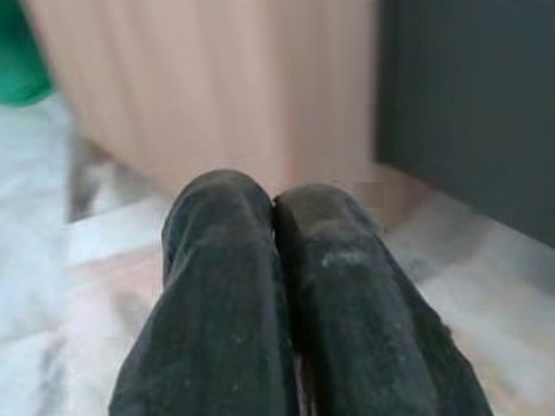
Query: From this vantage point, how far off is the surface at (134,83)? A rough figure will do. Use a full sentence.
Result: Looking through the camera, the surface at (134,83) is about 0.93 m away.
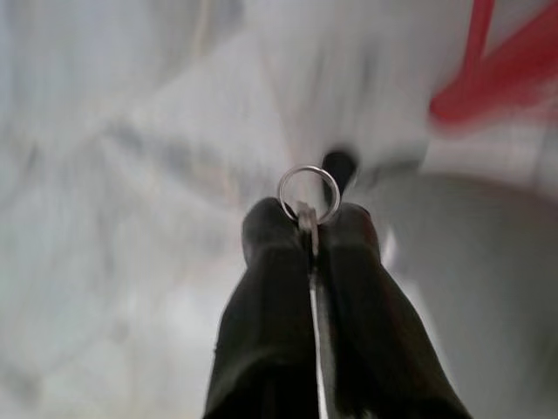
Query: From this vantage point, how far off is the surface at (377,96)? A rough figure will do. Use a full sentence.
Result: Looking through the camera, the surface at (377,96) is about 0.61 m away.
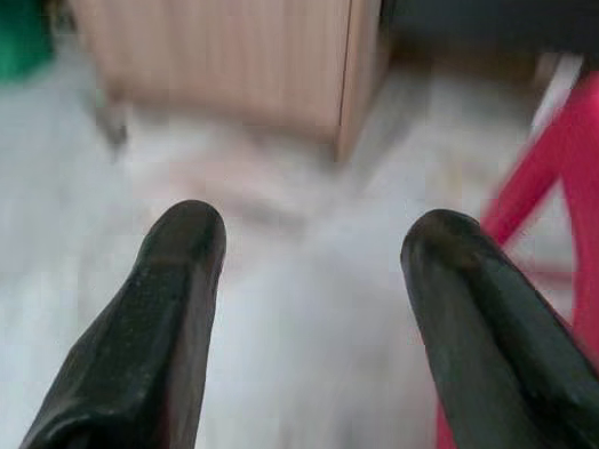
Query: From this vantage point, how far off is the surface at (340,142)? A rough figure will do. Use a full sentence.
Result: Looking through the camera, the surface at (340,142) is about 0.90 m away.
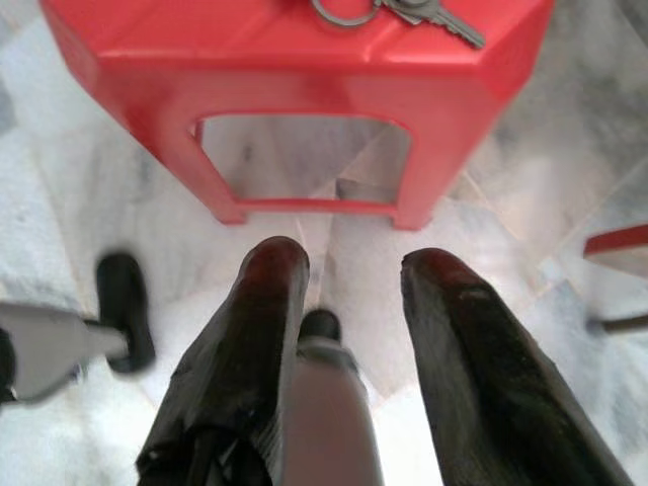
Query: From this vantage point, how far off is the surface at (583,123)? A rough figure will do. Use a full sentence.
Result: Looking through the camera, the surface at (583,123) is about 0.64 m away.
